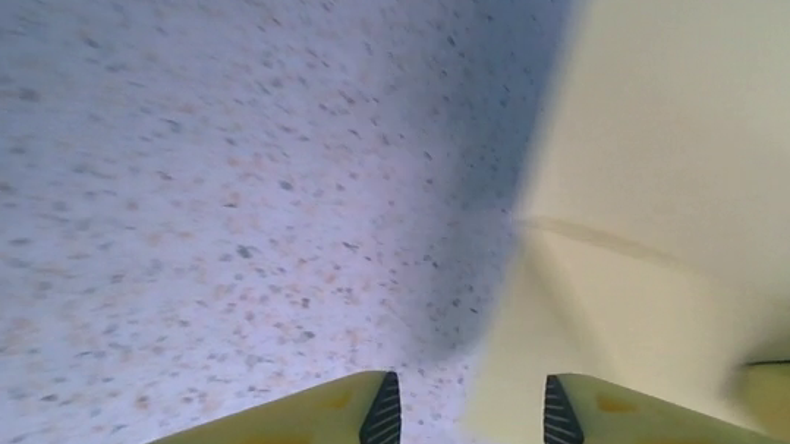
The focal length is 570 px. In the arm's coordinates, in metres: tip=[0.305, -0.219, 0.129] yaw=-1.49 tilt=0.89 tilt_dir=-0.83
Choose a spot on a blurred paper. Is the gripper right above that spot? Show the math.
Blurred paper: pixel (714, 132)
Spot straight below the gripper: (209, 303)
Offset right in the image: about 0.107 m
Offset up in the image: about 0.054 m
Image right, in the arm's axes = (cos(yaw), sin(yaw)) = (cos(-1.49), sin(-1.49)) = (0.081, -0.997)
Image up, in the arm's axes = (-sin(yaw), cos(yaw)) = (0.997, 0.081)
Move = offset right * image right + offset up * image up = 0.107 * (0.081, -0.997) + 0.054 * (0.997, 0.081) = (0.063, -0.102) m
Target = tip + move = (0.305, -0.219) + (0.063, -0.102) = (0.368, -0.321) m
Distance to move = sqrt(0.063^2 + (-0.102)^2) = 0.120 m
Lined up (within 0.02 m)? 0.120 >= 0.02, so no
